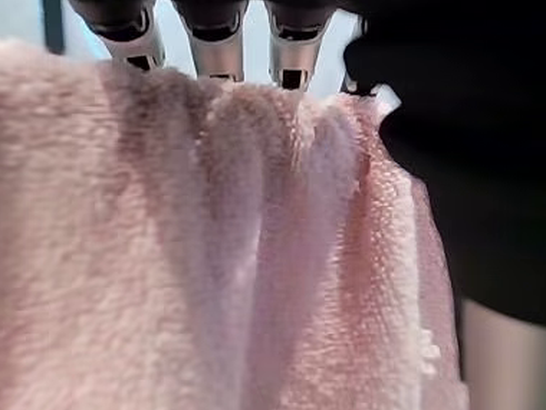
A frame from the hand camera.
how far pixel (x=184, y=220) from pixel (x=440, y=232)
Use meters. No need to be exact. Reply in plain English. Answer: A string stretched from pixel (x=184, y=220) to pixel (x=440, y=232) would measure 0.07 m.
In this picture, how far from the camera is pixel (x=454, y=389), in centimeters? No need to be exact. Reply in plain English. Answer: From the lens, pixel (x=454, y=389) is about 14 cm away.
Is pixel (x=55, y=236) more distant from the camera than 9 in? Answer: no
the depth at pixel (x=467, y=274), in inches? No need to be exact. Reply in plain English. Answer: The camera sees pixel (x=467, y=274) at a depth of 3 in.
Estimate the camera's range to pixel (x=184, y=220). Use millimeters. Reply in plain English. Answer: In this image, the depth of pixel (x=184, y=220) is roughly 124 mm.
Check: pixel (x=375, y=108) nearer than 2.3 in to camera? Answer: no
